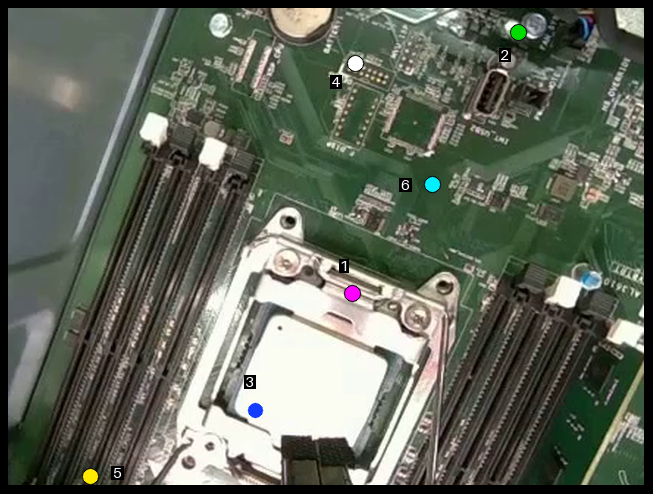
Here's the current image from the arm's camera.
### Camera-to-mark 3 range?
198 mm.

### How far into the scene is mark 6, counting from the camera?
194 mm.

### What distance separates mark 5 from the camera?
209 mm.

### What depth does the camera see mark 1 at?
193 mm.

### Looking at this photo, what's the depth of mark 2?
187 mm.

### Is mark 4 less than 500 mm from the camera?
Yes.

